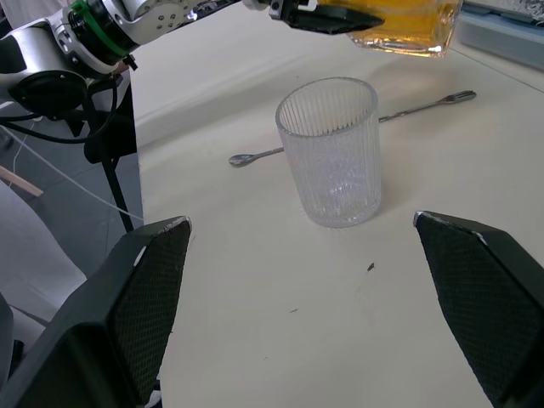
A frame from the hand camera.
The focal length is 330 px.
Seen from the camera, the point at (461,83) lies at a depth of 34.5 cm.
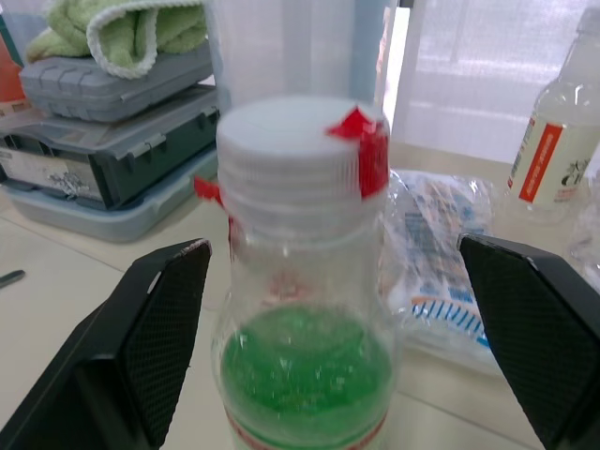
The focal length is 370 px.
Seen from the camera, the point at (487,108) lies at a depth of 60.7 cm.
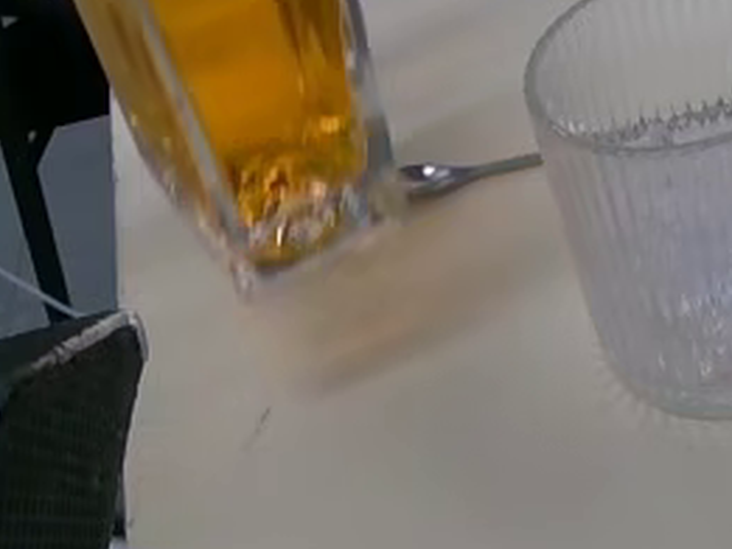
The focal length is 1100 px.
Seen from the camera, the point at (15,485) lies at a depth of 7.4 cm.
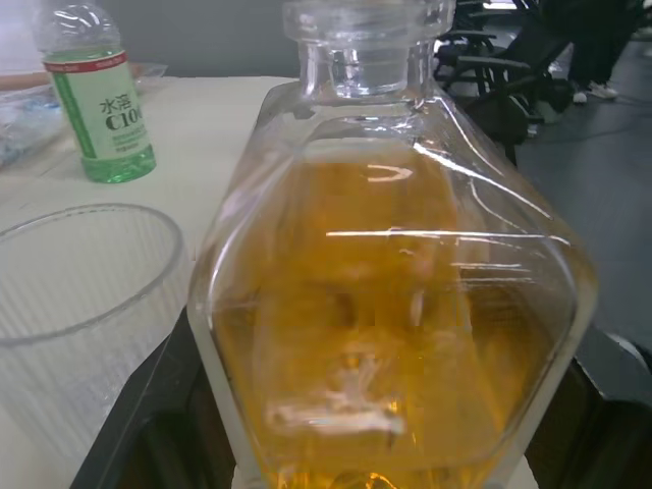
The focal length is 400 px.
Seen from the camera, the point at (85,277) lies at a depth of 15.2 cm.
